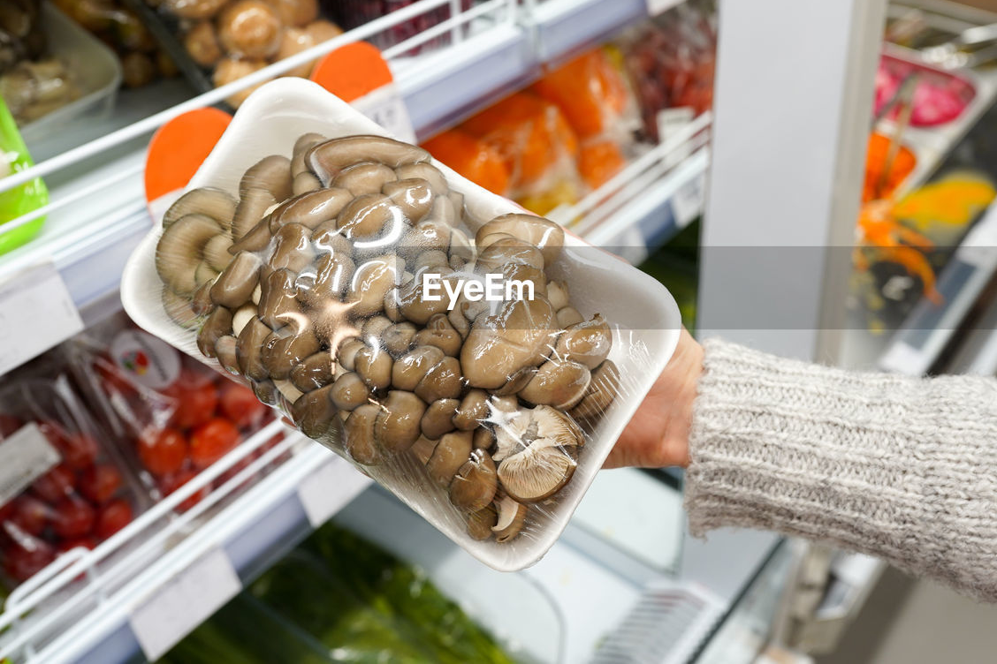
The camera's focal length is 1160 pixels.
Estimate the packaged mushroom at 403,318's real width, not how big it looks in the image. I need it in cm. Looks like 11.3cm.
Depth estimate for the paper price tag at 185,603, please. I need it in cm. 59.0cm, roughly.
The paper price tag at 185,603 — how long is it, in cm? around 6.2cm
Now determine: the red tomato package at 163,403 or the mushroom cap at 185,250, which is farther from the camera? The red tomato package, it's more distant.
